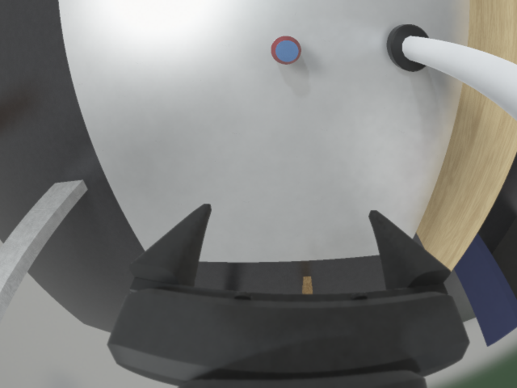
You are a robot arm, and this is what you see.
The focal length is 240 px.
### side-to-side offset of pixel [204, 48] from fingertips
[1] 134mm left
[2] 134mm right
1

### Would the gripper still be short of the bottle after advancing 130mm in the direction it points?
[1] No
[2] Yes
2

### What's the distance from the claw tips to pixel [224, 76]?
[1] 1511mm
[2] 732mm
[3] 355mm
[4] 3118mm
3

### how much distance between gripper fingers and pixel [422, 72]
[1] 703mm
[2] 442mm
2

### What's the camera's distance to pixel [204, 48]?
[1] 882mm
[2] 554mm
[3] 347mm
3

